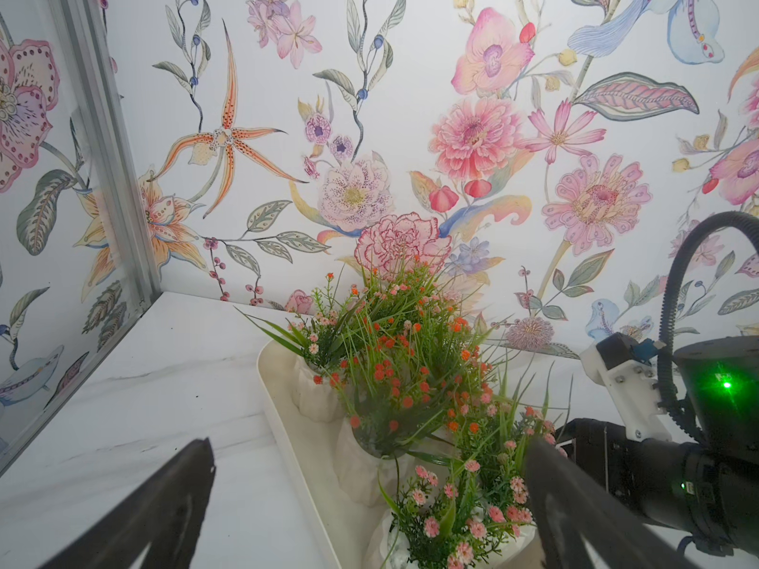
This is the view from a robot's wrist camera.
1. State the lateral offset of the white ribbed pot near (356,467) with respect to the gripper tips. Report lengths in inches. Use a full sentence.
I need to move sideways to line up with the white ribbed pot near (356,467), and the move is 0.6 inches to the left.
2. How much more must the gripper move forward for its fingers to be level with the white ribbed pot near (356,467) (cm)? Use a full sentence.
Along the gripper's pointing direction, the white ribbed pot near (356,467) lies ahead of the fingertips by 16.0 centimetres.
